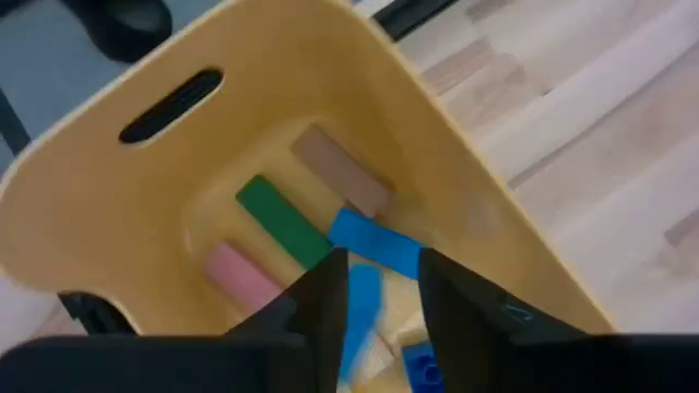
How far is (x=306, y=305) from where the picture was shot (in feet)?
0.226

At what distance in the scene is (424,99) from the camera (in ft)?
0.480

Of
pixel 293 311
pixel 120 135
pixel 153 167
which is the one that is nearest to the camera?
pixel 293 311

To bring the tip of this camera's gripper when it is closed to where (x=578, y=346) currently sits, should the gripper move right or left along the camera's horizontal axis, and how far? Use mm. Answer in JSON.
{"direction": "right", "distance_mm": 16}

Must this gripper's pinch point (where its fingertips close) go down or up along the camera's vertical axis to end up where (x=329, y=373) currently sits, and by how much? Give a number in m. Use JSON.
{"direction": "down", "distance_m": 0.017}

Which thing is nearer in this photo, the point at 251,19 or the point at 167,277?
the point at 251,19

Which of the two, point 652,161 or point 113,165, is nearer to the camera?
point 113,165

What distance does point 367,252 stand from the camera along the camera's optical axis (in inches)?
9.49

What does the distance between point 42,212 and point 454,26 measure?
0.281m

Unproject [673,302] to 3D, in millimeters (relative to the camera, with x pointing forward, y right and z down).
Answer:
(254, 233, 75)

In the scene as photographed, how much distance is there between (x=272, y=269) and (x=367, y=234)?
0.074m

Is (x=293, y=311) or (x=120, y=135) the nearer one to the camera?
(x=293, y=311)

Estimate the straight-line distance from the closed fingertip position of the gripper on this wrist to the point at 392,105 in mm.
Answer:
95

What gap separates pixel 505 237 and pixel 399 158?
0.087 meters

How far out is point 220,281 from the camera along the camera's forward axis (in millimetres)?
251

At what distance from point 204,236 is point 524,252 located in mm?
210

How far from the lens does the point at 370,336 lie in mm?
247

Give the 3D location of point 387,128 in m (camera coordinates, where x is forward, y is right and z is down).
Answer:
(0.204, 0.020, -0.041)

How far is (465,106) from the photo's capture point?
0.868 feet

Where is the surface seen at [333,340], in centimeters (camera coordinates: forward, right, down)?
(7.5, -0.4, 3.0)

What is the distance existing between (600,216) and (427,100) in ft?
0.648

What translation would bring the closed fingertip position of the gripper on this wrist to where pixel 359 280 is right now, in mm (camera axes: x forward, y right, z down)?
(134, -5, 36)

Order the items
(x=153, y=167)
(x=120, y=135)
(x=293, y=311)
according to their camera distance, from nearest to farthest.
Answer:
1. (x=293, y=311)
2. (x=120, y=135)
3. (x=153, y=167)

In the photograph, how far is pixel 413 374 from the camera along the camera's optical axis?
0.236 m

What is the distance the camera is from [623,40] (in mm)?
265

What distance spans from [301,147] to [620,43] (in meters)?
0.253

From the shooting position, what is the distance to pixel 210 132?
0.211 metres
